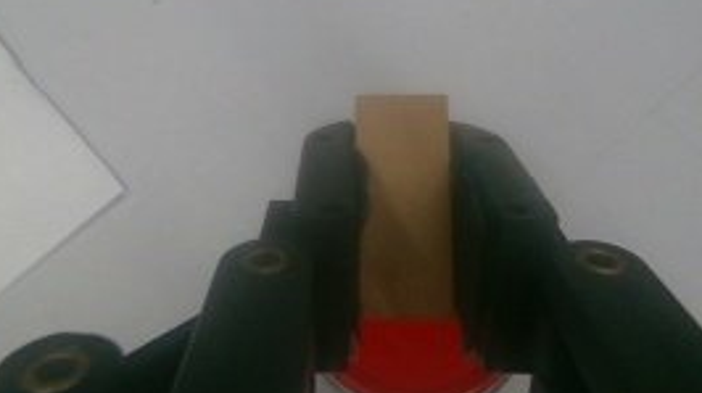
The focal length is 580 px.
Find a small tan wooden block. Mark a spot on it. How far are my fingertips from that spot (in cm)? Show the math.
Where the fingertips would meet: at (398, 188), depth ≈ 11.2 cm
Small tan wooden block: at (402, 122), depth ≈ 10.2 cm
Forward = object depth − fingertip depth = 10.2 − 11.2 = -1.0 cm
Right of the fingertips ≈ 0.0 cm
Down from the fingertips ≈ -1.2 cm
Total distance = √(forward² + right² + down²) = √((-1.0)² + 0.0² + (-1.2)²) = 1.6 cm
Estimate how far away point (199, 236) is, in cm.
20.0
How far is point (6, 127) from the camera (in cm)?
20.9
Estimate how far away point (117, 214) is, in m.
0.201
